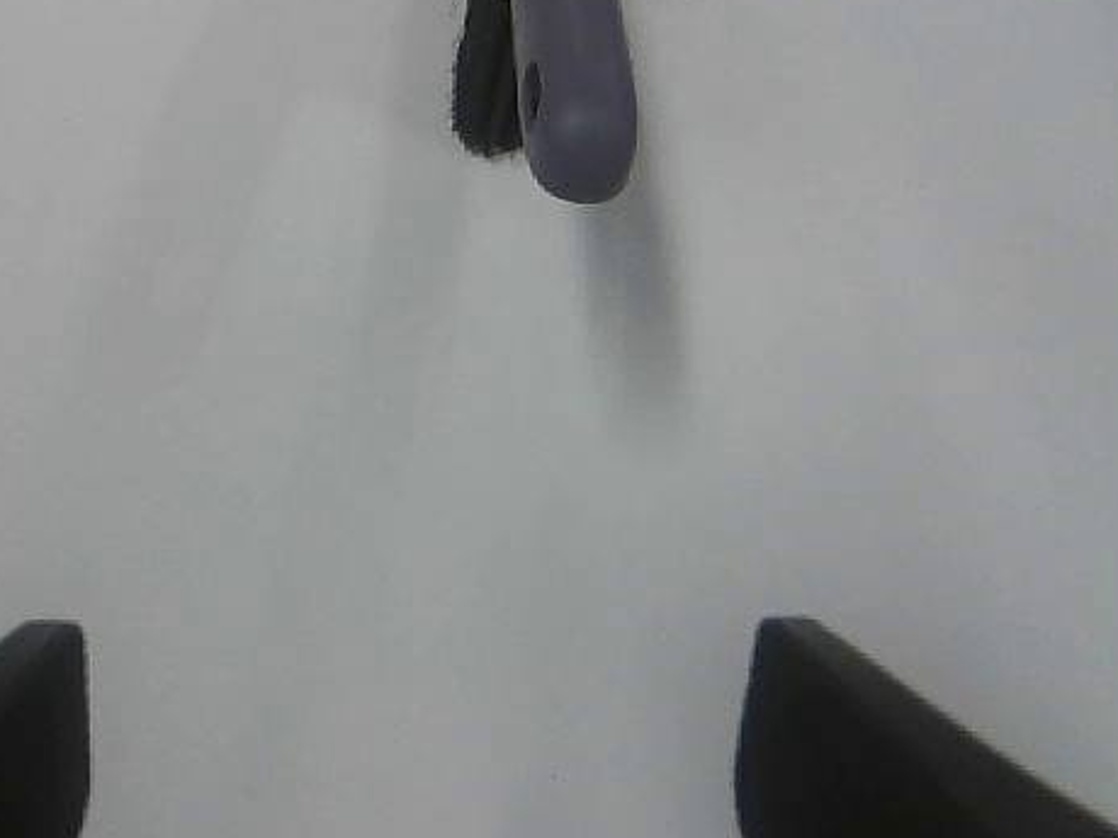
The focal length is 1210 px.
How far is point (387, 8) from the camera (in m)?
0.527
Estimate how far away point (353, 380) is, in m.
0.418
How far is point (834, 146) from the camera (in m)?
0.490
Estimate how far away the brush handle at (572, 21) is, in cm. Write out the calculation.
Physical size ≈ 2.8 cm
Edge pixels: (516, 29), (620, 16)
Size in pixels = √((620 − 516)² + (29 − 16)²) = 105 px
Depth = focal length × physical size / size in pixels = 1210 × 2.8 / 105 = 32.3 cm
